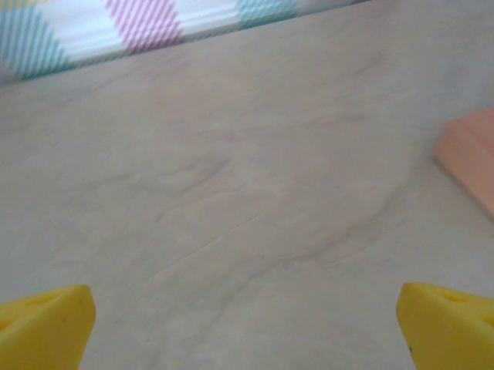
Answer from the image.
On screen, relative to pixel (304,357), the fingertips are higher.
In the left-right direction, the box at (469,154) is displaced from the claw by 17.3cm to the right.
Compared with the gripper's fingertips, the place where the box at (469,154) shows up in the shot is higher.
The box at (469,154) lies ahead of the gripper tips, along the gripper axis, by 14.8cm.
